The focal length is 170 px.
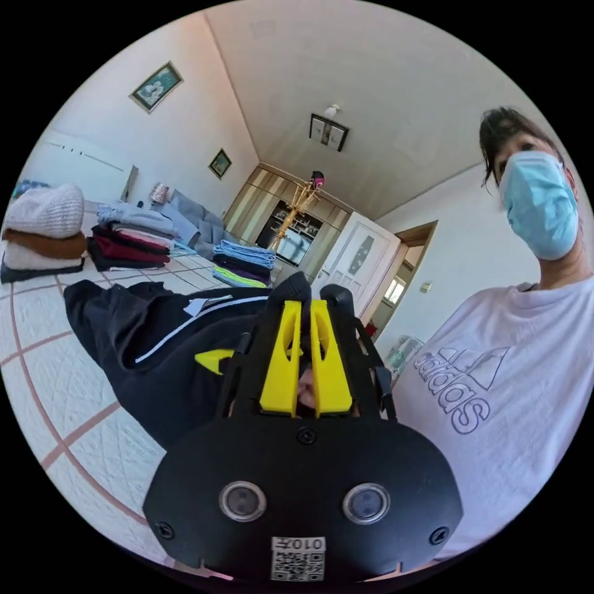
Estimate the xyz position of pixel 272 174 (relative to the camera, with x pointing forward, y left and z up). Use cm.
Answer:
(425.7, 78.3, 379.1)

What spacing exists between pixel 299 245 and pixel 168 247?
433.6 centimetres

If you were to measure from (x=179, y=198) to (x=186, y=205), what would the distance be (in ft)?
0.72

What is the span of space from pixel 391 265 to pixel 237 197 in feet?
14.77

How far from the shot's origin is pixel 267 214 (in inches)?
178.35

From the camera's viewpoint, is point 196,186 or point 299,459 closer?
point 299,459

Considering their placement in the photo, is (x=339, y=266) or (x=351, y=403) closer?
(x=351, y=403)

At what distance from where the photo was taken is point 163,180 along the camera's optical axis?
191.5 cm

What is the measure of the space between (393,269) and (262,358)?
11.230ft

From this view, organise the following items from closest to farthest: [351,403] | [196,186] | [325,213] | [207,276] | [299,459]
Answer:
[299,459] < [351,403] < [207,276] < [196,186] < [325,213]

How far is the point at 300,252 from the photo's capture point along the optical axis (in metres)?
4.83

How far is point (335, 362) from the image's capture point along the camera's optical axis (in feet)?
0.26

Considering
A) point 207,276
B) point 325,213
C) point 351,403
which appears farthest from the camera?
point 325,213

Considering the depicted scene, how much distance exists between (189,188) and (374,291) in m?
4.13

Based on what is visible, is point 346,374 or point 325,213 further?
point 325,213

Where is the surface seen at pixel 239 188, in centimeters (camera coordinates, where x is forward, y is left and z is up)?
(421.3, 171.7, 331.2)

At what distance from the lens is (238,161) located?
3364 mm

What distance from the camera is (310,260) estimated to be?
4783 millimetres

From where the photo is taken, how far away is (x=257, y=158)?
3.92 metres

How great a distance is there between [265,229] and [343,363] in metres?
5.17

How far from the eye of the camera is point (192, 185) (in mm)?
2620

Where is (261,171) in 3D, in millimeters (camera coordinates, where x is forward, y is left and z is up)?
(4236, 1124, 3910)

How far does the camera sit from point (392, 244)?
2.85 meters
